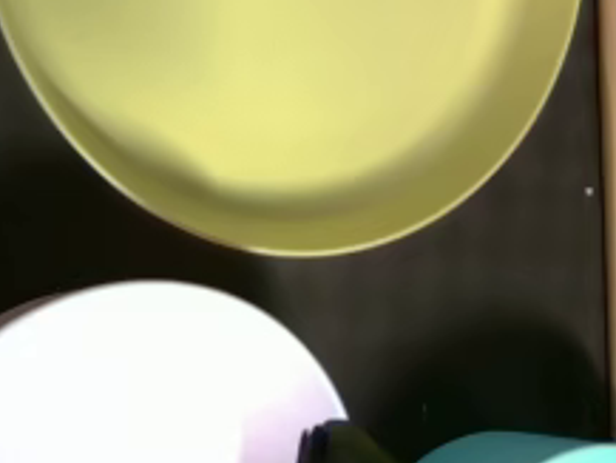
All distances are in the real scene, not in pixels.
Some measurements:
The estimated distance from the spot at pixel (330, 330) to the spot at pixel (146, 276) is 6.2 cm.
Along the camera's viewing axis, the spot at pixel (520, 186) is 31.4 cm out.
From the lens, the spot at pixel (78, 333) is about 21.7 cm away.
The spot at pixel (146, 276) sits 25.0 cm from the camera.
